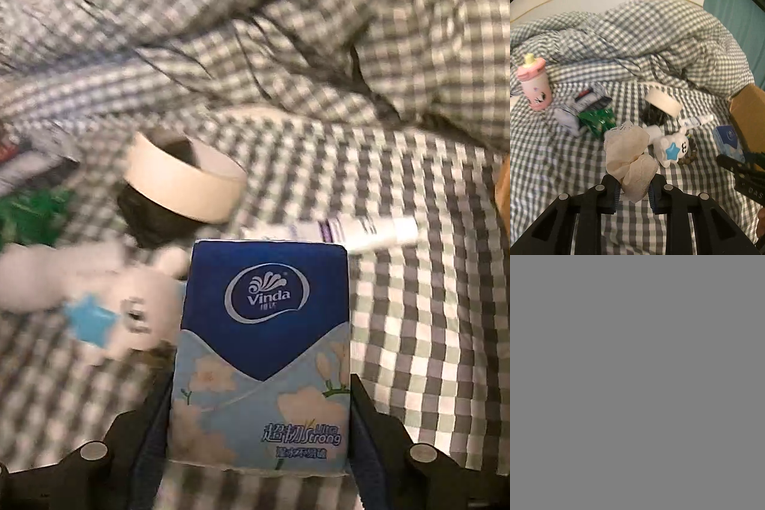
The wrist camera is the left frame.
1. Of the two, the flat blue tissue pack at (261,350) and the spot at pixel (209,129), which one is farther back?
Given the flat blue tissue pack at (261,350) and the spot at pixel (209,129), the farther one from the lens is the spot at pixel (209,129).
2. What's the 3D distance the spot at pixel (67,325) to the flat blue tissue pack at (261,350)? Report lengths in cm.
A straight line from the spot at pixel (67,325) to the flat blue tissue pack at (261,350) would be 16.7 centimetres long.
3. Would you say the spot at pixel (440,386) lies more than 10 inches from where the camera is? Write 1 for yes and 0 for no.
0
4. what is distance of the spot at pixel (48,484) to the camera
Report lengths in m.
Seen from the camera, the spot at pixel (48,484) lies at a depth of 0.063 metres.
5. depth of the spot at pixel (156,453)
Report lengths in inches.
The estimated depth of the spot at pixel (156,453) from the camera is 3.3 inches.
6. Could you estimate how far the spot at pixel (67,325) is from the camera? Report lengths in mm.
The spot at pixel (67,325) has a depth from the camera of 214 millimetres.
